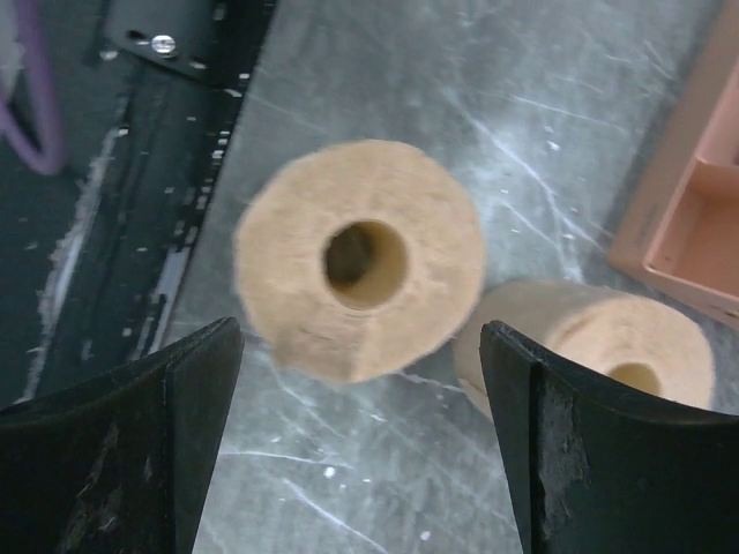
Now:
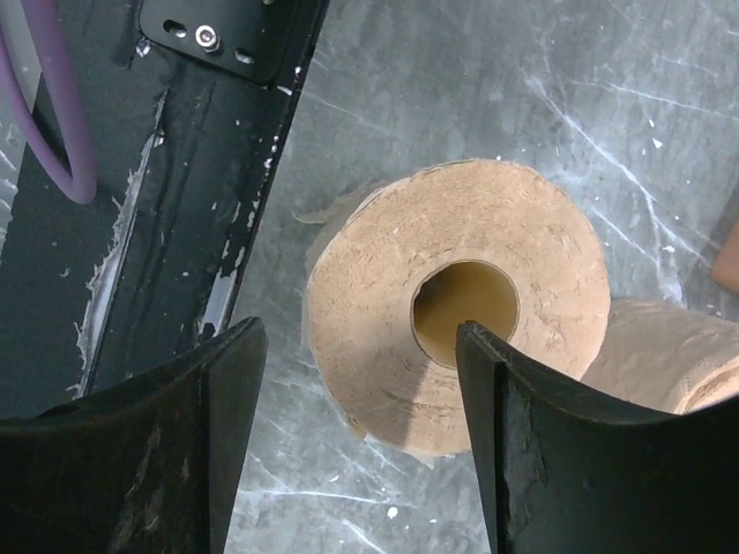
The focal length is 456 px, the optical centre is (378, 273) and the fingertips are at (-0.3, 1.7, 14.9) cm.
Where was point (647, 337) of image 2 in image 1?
[535, 299]
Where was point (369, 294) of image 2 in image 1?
[286, 245]
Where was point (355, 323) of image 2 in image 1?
[274, 269]
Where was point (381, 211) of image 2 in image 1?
[296, 179]
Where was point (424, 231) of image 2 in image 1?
[330, 195]
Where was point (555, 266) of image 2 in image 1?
[438, 226]
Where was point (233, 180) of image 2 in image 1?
[187, 168]
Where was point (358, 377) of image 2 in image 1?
[277, 315]
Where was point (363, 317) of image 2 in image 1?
[281, 264]
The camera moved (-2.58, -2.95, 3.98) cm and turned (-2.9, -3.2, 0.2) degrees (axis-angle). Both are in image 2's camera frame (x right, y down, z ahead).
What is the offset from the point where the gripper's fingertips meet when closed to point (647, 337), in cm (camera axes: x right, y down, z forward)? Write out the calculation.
Match in image 1: (535, 299)
Lens distortion: small
Corrected for the turn = (535, 299) rotated by (2.9, 3.2, -0.2) degrees = (564, 276)
Disparity in x = 564 - 647 = -83 px
Pixels from centre = 564 - 378 = 186 px
Depth = (focal length * move right - pixels from centre * move ahead) / disparity = (456 * (-2.58) - 186 * 3.98) / (-83) = (-1176.48 - 740.28) / (-83) = -1916.76 / (-83) = 23.1 cm
Right of the camera: about 13.8 cm
Down from the camera: about 3.3 cm
Offset = (right, down, depth) - fingertips = (13.8, 3.3, 23.1) - (-0.3, 1.7, 14.9) = (14.1, 1.6, 8.2) cm
Would closing now pinch that exact spot? no
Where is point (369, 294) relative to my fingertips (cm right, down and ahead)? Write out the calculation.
Match in image 1: (286, 245)
Lens distortion: small
Corrected for the turn = (286, 245) rotated by (2.9, 3.2, -0.2) degrees = (312, 222)
Disparity in y = 222 - 294 = -72 px
Pixels from centre = 222 - 273 = -51 px
Depth = (focal length * move down - pixels from centre * move ahead) / disparity = (456 * (-2.95) - (-51) * 3.98) / (-72) = (-1345.2 - (-202.98)) / (-72) = -1142.22 / (-72) = 15.9 cm
Right of the camera = (x - centre x) * depth / focal length = (369 - 378) * 15.9 / 456 = -0.3 cm
Down from the camera = (y - centre y) * depth / focal length = (294 - 273) * 15.9 / 456 = 0.7 cm
Offset = (right, down, depth) - fingertips = (-0.3, 0.7, 15.9) - (-0.3, 1.7, 14.9) = (0.0, -1.0, 1.0) cm
Would closing now pinch that exact spot? maybe
